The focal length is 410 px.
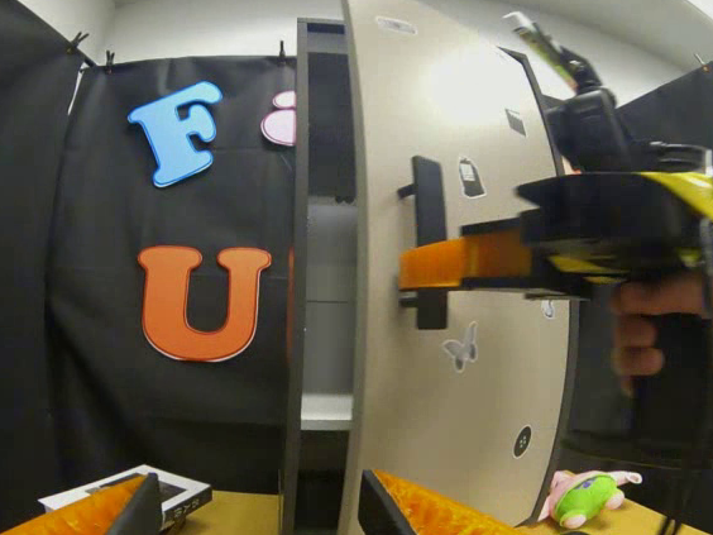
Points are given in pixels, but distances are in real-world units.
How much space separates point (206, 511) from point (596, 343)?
3.709 ft

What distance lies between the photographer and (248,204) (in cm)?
92.8

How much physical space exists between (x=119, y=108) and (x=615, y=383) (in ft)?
5.664

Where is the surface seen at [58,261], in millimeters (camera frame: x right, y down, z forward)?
(-691, -33, 764)

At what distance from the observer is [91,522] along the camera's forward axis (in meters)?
0.077

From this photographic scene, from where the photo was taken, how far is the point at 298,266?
0.433 meters

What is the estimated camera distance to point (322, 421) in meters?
0.408

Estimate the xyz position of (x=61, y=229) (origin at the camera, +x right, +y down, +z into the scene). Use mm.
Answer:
(-702, -123, 787)

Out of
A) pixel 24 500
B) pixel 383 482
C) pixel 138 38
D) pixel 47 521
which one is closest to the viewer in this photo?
pixel 47 521

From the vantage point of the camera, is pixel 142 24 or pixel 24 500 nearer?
pixel 24 500

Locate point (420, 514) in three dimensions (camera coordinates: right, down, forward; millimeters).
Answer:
(25, 88, 107)

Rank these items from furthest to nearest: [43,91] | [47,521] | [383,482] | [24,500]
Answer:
[43,91] → [24,500] → [383,482] → [47,521]

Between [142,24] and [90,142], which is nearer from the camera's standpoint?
[90,142]

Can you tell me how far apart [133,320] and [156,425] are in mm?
274

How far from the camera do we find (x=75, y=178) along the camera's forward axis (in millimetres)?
834

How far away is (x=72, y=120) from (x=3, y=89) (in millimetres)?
283

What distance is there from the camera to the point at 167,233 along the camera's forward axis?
2.832ft

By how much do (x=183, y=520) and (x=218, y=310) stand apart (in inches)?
19.92

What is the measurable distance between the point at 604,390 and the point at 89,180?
5.220 feet

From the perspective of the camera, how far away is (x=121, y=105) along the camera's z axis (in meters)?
0.940

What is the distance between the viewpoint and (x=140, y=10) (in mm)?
1269

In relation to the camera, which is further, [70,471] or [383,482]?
[70,471]

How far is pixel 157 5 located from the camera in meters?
1.290
